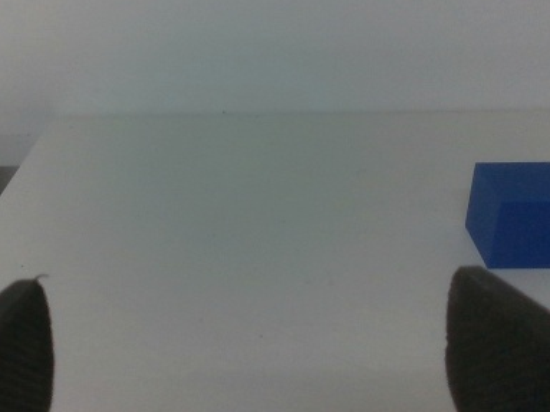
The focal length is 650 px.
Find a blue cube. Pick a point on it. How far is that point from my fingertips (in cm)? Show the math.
Where the fingertips would meet: at (249, 323), depth ≈ 11.9 cm
Blue cube: at (526, 203), depth ≈ 38.9 cm
Ahead = object depth − fingertip depth = 38.9 − 11.9 = 27.0 cm
Right of the fingertips ≈ 17.4 cm
Down from the fingertips ≈ -0.2 cm
Distance = √(ahead² + right² + down²) = √(27.0² + 17.4² + (-0.2)²) = 32.1 cm
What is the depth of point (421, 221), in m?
0.47
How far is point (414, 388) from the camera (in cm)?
33.6
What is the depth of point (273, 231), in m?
0.46
